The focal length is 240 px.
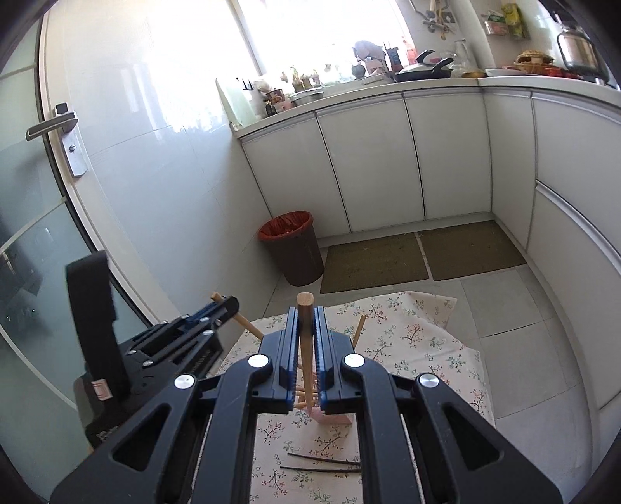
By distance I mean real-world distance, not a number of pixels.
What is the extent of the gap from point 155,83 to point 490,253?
1.55m

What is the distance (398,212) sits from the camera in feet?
3.72

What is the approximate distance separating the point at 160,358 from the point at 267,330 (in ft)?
1.70

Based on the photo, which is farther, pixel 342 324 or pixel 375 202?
pixel 375 202

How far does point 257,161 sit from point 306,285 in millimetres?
663

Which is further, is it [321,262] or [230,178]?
[321,262]

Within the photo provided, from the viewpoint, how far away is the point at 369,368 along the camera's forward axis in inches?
2.88

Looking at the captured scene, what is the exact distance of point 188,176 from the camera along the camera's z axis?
0.74 metres

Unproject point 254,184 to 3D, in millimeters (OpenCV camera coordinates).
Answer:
(-267, -363, 1156)

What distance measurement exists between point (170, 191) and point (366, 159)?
32.50 inches

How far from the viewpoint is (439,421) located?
4.7cm

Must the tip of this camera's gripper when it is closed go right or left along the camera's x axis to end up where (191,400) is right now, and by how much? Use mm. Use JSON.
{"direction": "left", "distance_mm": 36}

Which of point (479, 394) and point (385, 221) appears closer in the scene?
point (479, 394)

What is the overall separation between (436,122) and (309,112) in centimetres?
56.7

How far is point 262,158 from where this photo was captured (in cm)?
110.0

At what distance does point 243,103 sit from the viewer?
1.10 m

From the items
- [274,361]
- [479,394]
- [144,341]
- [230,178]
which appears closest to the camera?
[274,361]

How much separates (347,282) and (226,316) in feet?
3.01

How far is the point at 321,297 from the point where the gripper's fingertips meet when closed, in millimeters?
946

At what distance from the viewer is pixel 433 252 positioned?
1036 millimetres

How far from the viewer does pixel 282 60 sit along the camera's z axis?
1.26m

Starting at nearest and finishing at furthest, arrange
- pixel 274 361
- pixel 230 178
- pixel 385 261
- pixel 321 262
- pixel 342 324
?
pixel 274 361
pixel 342 324
pixel 230 178
pixel 385 261
pixel 321 262

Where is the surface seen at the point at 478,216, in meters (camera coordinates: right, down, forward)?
(0.928, -0.217, 1.035)

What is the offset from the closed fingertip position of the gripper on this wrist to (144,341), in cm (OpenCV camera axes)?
(-13.6, 3.4, 2.7)

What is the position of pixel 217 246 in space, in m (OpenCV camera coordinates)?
(-0.335, -0.038, 0.855)

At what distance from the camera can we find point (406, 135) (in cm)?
89.6

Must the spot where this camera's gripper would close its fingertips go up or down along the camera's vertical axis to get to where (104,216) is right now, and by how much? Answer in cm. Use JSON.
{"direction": "up", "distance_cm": 11.5}
